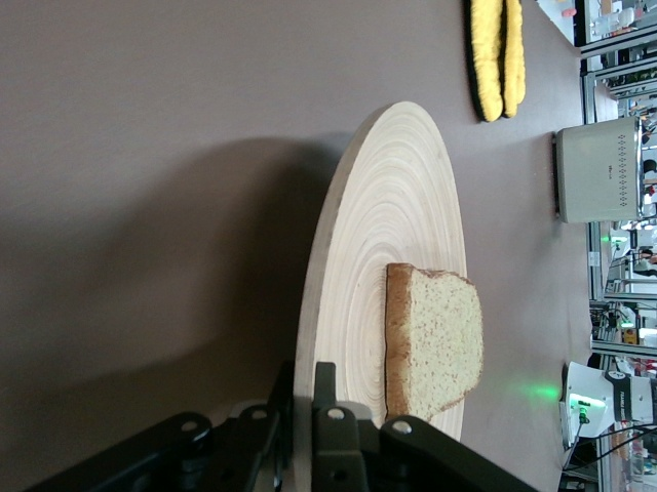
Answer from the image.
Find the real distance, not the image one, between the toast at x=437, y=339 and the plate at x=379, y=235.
3.9 inches
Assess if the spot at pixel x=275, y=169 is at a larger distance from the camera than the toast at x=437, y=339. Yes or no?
No
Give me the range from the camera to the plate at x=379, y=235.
9.8 inches
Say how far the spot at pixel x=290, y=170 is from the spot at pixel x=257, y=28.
3.3 inches
